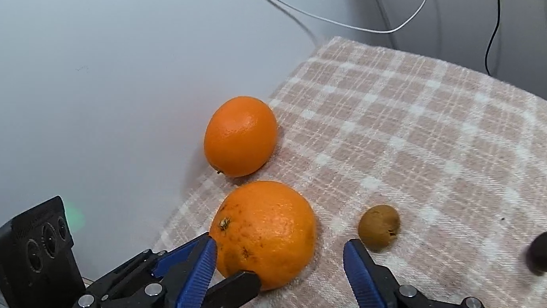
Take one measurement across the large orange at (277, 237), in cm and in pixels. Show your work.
Actual size ~ 6.5 cm
Edge pixels: (215, 216), (313, 250)
Size in the image = sqrt((313 - 215)**2 + (250 - 216)**2) = 104 px
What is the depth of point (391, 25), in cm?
35.1
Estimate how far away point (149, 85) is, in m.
0.20
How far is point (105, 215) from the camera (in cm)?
21.6
